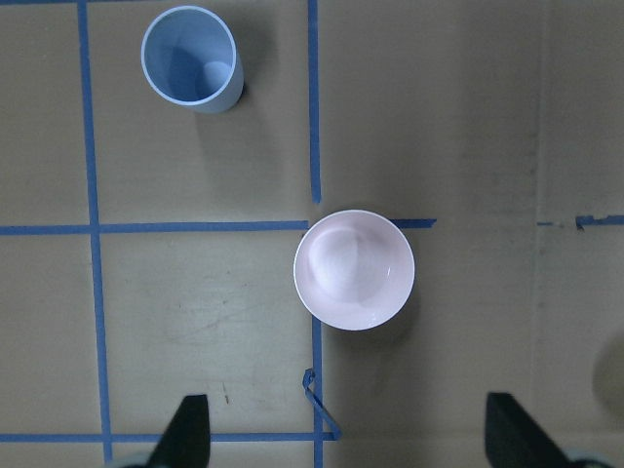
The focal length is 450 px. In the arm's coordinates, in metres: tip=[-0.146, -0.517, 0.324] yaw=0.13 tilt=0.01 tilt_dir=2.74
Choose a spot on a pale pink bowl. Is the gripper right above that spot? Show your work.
Pale pink bowl: pixel (353, 270)
Going straight down, the gripper lands at: (330, 259)
Offset right in the picture: about 0.025 m
Offset up in the picture: about -0.011 m
Picture right, in the arm's axes = (cos(yaw), sin(yaw)) = (cos(0.13), sin(0.13)) = (0.992, 0.130)
Picture up, in the arm's axes = (-sin(yaw), cos(yaw)) = (-0.130, 0.992)
Move = offset right * picture right + offset up * picture up = 0.025 * (0.992, 0.130) + (-0.011) * (-0.130, 0.992) = (0.026, -0.008) m
New position = tip + move = (-0.146, -0.517) + (0.026, -0.008) = (-0.120, -0.525) m
Length of the move = sqrt(0.026^2 + (-0.008)^2) = 0.027 m
Lined up (within 0.02 m)? 0.027 >= 0.02, so no
